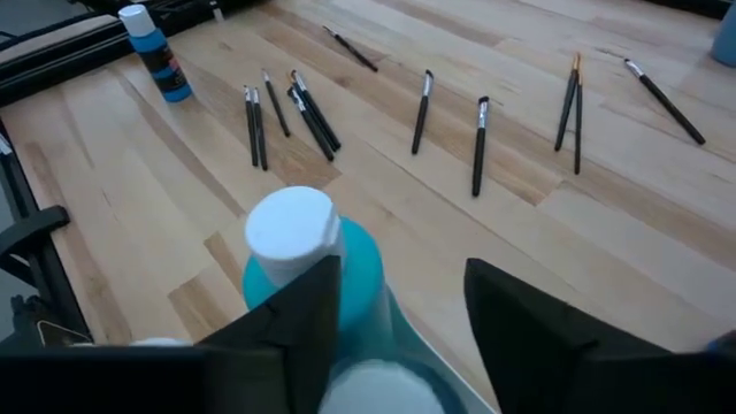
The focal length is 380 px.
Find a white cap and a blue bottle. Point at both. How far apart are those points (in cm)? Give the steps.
White cap: at (292, 224), depth ≈ 10.7 cm
Blue bottle: at (146, 38), depth ≈ 38.8 cm
Offset in the image plane ≈ 27.9 cm
Depth offset = 38.8 - 10.7 = 28.1 cm
Straight-line distance = √(offset in the image plane² + depth offset²) = √(27.9² + 28.1²) = 39.6 cm
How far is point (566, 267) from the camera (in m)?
0.27
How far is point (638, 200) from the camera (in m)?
0.30
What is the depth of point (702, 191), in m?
0.30
